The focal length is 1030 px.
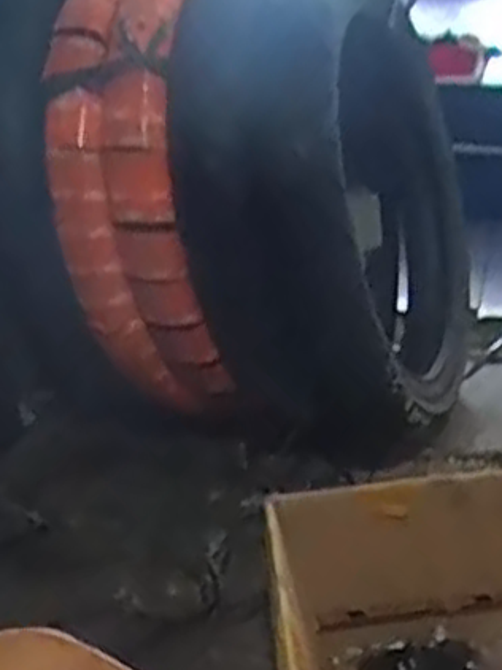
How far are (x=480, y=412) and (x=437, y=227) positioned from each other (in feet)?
0.828

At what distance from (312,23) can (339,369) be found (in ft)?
1.110

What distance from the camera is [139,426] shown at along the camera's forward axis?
116.2 cm

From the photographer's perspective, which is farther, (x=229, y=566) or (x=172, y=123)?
(x=229, y=566)

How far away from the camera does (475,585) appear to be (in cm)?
95.0

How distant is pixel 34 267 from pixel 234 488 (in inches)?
13.04

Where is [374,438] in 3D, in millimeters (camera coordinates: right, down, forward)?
(145, 122, 1202)

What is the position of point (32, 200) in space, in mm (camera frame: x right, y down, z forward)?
(-219, -134, 1050)

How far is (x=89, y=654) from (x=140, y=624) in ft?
2.069

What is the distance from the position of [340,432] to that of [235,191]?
32.6 centimetres

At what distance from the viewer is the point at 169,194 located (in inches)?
41.21

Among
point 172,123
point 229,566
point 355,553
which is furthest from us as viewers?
point 229,566

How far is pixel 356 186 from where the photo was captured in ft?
4.520

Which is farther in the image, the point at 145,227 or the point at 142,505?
the point at 142,505

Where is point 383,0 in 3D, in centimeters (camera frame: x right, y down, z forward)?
(17.0, -42.5, 135.8)

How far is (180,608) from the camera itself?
1.040 meters

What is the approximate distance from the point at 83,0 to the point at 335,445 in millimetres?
553

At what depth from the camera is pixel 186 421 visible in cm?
116.8

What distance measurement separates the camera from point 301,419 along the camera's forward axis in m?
1.147

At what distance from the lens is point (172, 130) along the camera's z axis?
3.374 ft

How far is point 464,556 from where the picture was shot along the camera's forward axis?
93.1 centimetres

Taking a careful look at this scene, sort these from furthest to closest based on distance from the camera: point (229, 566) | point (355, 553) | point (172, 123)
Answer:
point (229, 566), point (172, 123), point (355, 553)
